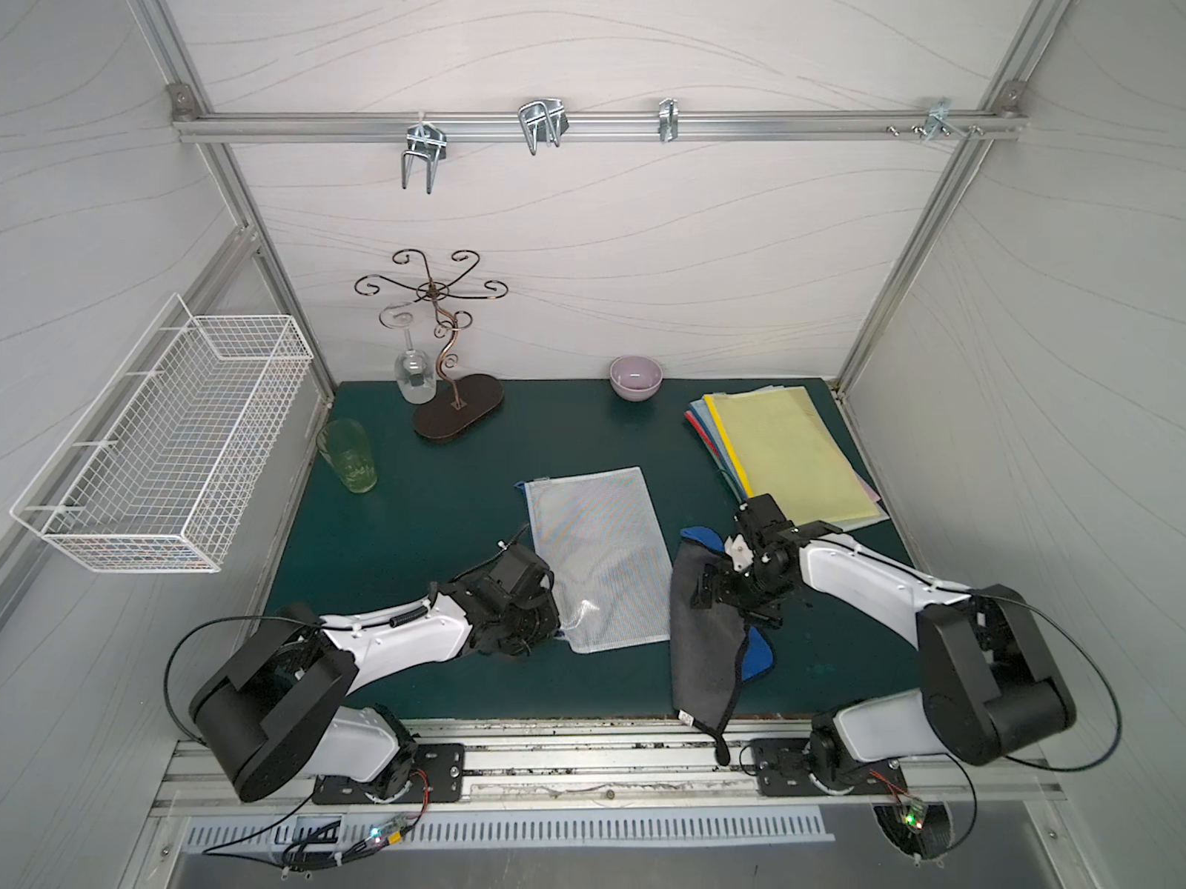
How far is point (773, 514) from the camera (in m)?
0.753
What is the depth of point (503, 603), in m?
0.690
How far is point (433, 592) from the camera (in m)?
0.606
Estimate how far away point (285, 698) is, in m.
0.431
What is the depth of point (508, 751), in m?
0.778
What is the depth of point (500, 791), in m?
0.737
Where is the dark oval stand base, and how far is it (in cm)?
(460, 407), 118.5 cm
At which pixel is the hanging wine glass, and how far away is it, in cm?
(413, 380), 98.1 cm
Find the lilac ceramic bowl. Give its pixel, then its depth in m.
(633, 379), 1.214 m
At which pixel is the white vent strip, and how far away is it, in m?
(768, 823), 0.716 m
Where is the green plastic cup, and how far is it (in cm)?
(352, 462), 101.3 cm
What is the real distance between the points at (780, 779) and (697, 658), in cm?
18.3
